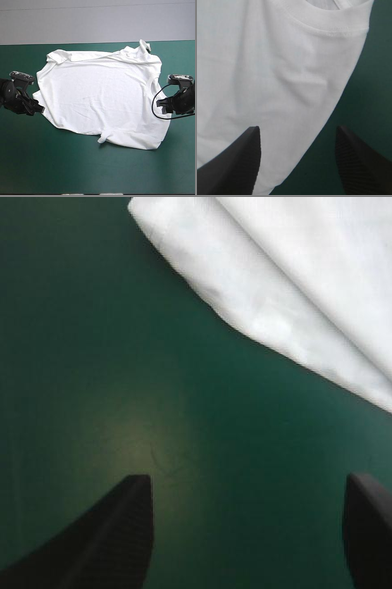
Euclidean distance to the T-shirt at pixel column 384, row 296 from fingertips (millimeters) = 155
